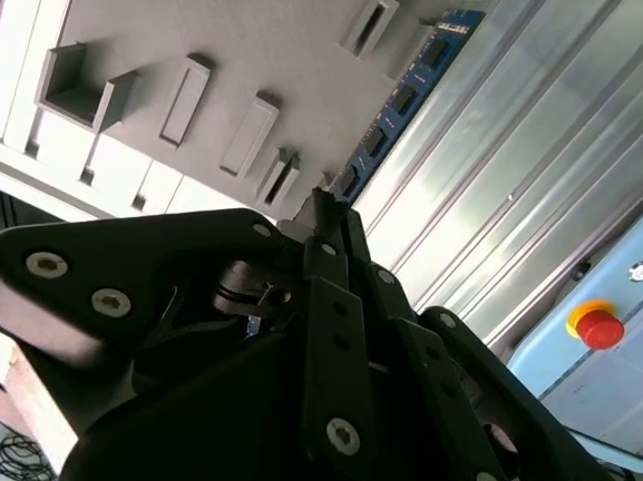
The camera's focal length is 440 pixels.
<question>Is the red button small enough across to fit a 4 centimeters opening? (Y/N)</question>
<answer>Y</answer>
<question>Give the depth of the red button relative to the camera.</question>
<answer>32.1 centimeters</answer>
